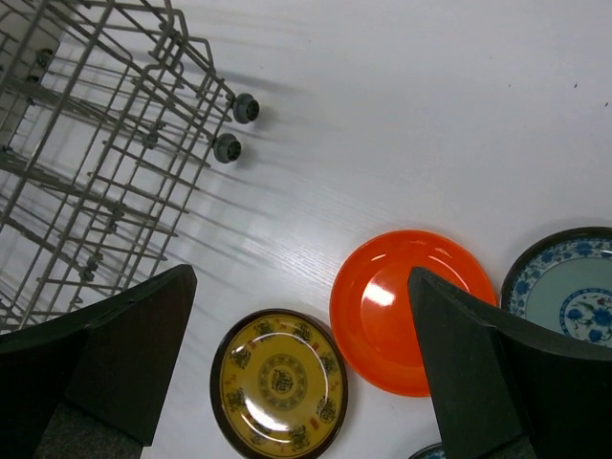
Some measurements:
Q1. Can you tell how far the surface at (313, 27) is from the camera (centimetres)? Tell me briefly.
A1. Approximately 47.3 centimetres.

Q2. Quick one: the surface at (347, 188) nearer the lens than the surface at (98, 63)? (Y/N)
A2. Y

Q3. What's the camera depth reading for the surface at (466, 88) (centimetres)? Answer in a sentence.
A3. The surface at (466, 88) sits about 39.0 centimetres away.

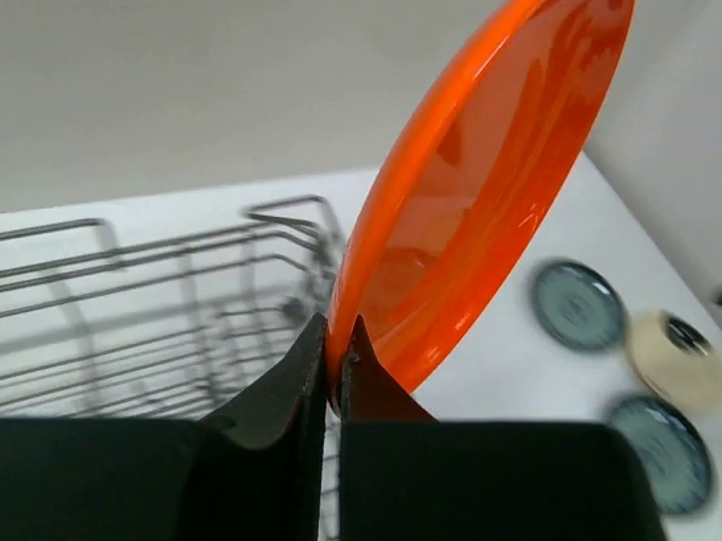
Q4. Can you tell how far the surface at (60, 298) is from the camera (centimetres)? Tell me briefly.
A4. Approximately 56.4 centimetres.

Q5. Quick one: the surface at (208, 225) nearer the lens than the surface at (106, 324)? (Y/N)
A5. N

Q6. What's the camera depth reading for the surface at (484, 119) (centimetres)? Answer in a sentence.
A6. The surface at (484, 119) sits about 16.4 centimetres away.

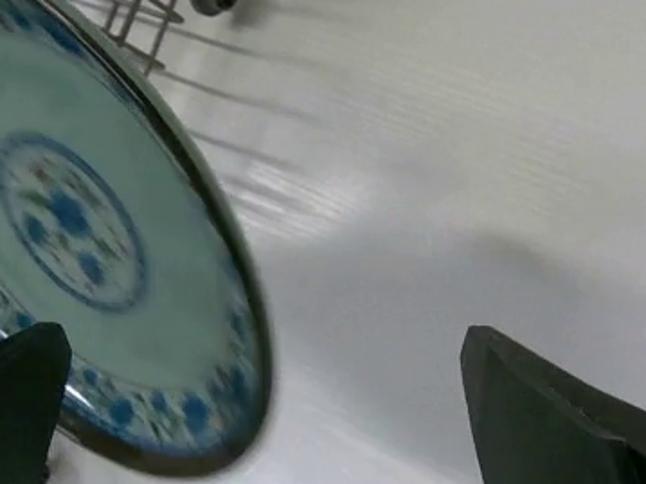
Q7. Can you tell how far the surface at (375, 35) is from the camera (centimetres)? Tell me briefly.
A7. Approximately 40.5 centimetres.

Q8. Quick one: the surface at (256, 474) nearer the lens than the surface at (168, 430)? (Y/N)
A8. N

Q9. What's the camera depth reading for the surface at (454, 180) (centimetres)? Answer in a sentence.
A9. The surface at (454, 180) sits about 37.5 centimetres away.

